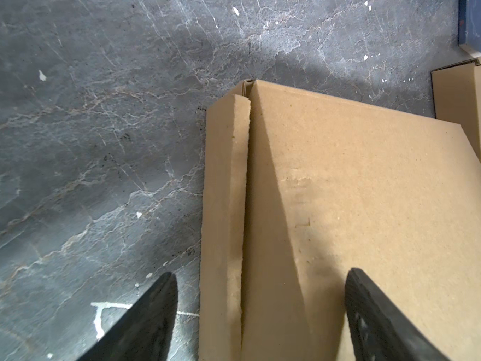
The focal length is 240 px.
- tcp to the box at 367,187 along the approach axis, how far
1. 1.9 inches 2. 0.9 inches 3. 8.8 inches 4. 4.1 inches
- 1. 1.9 inches
- Would lining up on the box at 367,187 mean heading right?
1. Yes 2. No
- 1. Yes
- Where is the box at 367,187 vertically relative to where my hand is pointing, in the wrist camera image?
- 0.4 inches up.
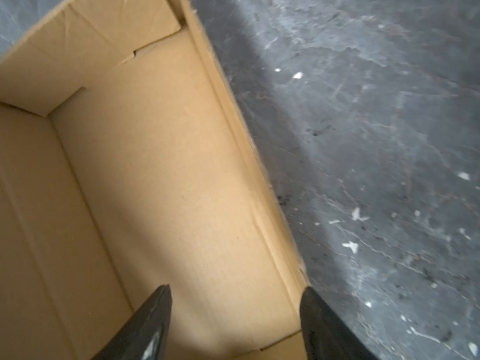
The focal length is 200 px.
- tcp to the box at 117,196 along the approach axis, how far
1. 2.1 inches 2. 4.1 inches 3. 8.3 inches
- 2. 4.1 inches
- Would lining up on the box mean heading right?
1. Yes 2. No
- 2. No
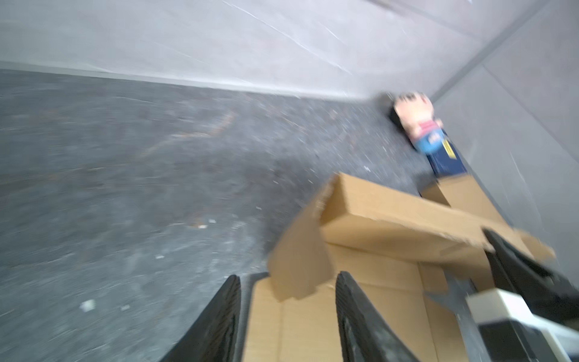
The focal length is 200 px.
- tcp to the box at 389,225 along the approach axis, how far
1. 7.2 inches 2. 3.8 inches
- 2. 3.8 inches
- Would lining up on the box at 389,225 mean heading right?
1. No 2. Yes
- 2. Yes
